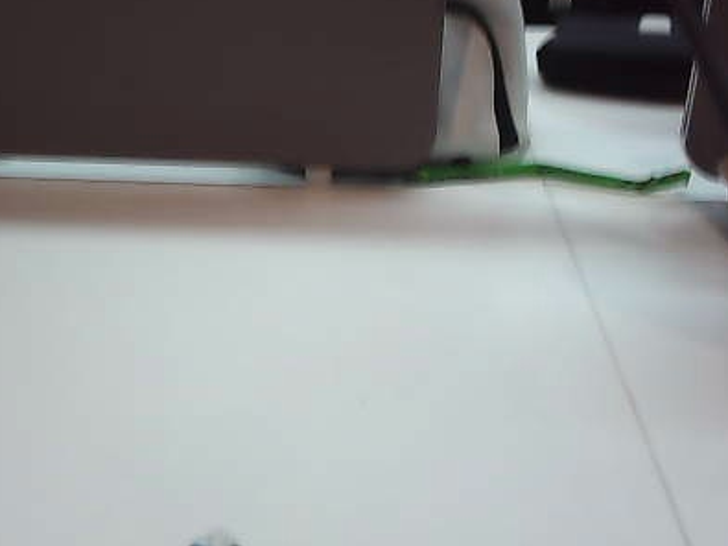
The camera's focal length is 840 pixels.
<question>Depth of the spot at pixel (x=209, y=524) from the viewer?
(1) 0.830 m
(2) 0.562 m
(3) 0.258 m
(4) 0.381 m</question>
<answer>(4) 0.381 m</answer>
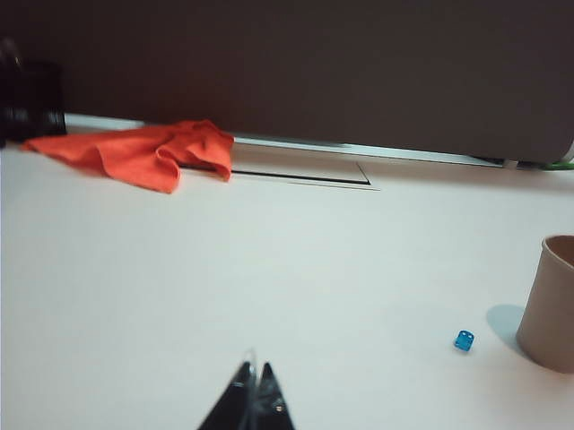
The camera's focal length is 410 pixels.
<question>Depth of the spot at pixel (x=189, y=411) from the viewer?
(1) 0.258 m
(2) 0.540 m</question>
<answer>(1) 0.258 m</answer>
